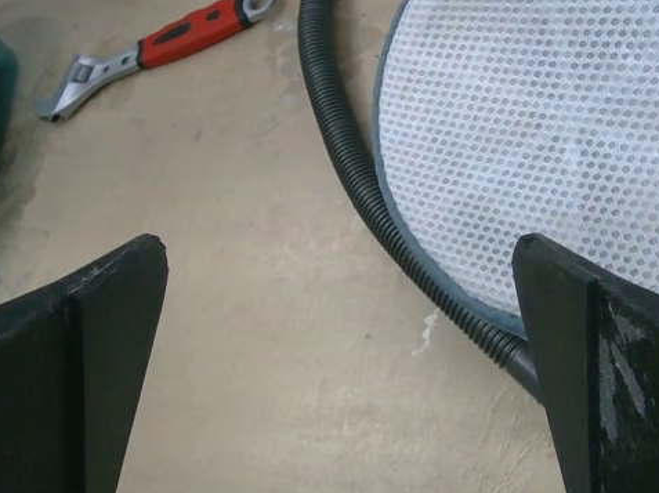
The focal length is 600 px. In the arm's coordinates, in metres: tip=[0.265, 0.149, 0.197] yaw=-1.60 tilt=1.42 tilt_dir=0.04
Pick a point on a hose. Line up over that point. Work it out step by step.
Hose: at (319, 43)
Where the gripper would land: (503, 379)
Gap right in the image ≈ -0.089 m
Gap up in the image ≈ 0.222 m
Image right, in the arm's axes = (cos(yaw), sin(yaw)) = (cos(-1.60), sin(-1.60)) = (-0.029, -1.000)
Image up, in the arm's axes = (-sin(yaw), cos(yaw)) = (1.000, -0.029)
Move = gap right × image right + gap up × image up = -0.089 × (-0.029, -1.000) + 0.222 × (1.000, -0.029) = (0.225, 0.083) m
Goal = tip + move = (0.265, 0.149) + (0.225, 0.083) = (0.490, 0.232) m
Length of the move = √(0.225² + 0.083²) = 0.240 m
Lined up to begin with (within 0.02 m)? 0.240 ≥ 0.02, so no
